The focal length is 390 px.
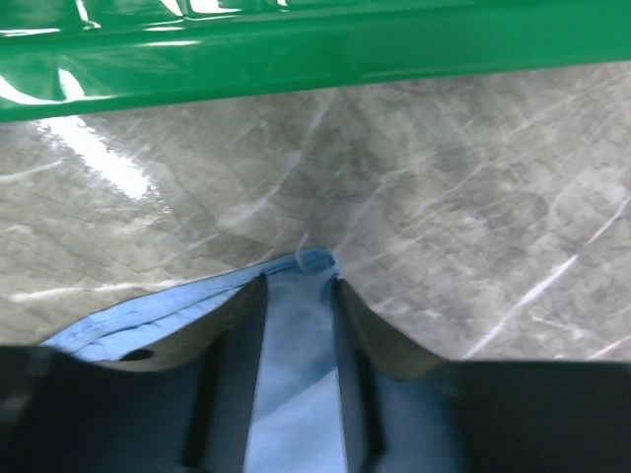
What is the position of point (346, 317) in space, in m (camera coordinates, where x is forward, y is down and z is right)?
(0.105, 0.021, 0.009)

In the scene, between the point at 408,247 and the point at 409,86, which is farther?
the point at 408,247

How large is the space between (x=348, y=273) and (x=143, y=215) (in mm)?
80

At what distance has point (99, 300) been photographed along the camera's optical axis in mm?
146

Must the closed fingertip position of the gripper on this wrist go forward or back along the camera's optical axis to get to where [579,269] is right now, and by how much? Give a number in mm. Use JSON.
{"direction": "forward", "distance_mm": 21}

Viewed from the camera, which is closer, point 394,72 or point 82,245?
point 394,72

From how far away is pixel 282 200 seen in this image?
14.0cm

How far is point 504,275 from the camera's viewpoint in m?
0.166

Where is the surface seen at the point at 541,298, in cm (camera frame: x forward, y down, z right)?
(17.4, 2.7, 10.4)

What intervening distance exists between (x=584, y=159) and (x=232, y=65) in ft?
0.482

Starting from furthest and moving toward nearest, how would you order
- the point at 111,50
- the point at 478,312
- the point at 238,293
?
the point at 478,312 > the point at 238,293 > the point at 111,50

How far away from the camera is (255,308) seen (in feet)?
0.350

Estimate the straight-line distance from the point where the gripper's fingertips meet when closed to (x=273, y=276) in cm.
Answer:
1.1

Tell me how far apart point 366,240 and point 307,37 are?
0.314ft

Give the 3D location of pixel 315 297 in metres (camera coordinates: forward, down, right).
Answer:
(0.158, 0.024, 0.001)

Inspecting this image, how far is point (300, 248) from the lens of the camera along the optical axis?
0.488 ft

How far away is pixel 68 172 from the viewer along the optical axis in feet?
0.416

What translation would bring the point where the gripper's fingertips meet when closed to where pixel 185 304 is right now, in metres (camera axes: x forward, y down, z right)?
(0.002, 0.008, -0.044)

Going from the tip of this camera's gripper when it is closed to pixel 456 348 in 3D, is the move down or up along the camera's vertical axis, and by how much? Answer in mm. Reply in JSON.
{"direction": "down", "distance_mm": 33}

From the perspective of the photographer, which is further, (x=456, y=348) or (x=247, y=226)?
(x=456, y=348)

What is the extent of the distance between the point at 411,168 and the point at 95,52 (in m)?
0.108

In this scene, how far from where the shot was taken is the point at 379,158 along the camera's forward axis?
0.139 metres

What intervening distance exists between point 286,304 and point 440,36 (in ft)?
0.374

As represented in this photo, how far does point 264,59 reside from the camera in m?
0.065

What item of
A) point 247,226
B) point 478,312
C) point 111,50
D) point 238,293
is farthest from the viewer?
point 478,312

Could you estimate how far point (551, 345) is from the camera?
0.186 meters

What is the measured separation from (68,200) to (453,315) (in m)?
0.158
